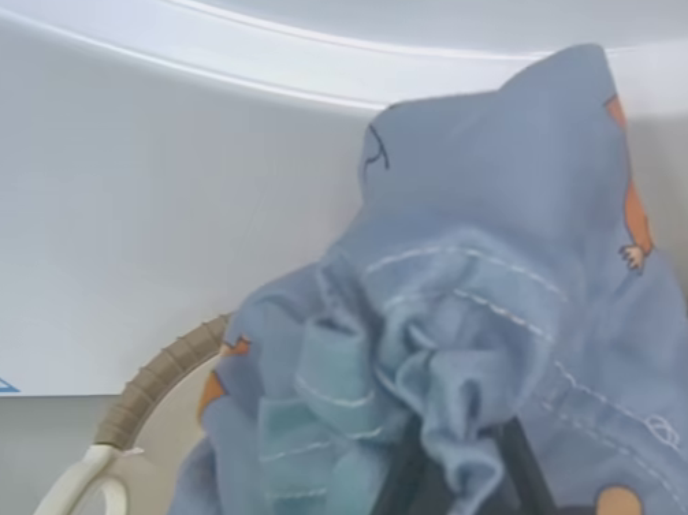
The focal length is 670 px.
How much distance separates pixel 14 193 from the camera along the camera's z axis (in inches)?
8.65

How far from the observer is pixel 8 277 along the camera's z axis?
10.30 inches

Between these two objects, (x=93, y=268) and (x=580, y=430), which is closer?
(x=580, y=430)

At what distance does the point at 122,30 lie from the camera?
0.17 m

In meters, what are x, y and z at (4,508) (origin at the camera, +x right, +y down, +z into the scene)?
(-0.178, 0.134, 0.383)

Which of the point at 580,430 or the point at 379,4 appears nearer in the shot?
the point at 580,430

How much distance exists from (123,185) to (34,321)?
10.7 centimetres

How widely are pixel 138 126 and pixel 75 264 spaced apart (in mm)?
81

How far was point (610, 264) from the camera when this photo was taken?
0.350 feet

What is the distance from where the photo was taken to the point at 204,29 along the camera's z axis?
17.7 centimetres

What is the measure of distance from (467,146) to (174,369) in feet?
0.56

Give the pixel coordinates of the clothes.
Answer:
[509,305]

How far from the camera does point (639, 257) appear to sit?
111mm

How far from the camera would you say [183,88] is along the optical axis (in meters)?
0.18

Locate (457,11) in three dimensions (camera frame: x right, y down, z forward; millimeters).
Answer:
(29, -63, 172)

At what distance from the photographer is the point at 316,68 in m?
0.18

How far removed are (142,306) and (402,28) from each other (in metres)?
0.16
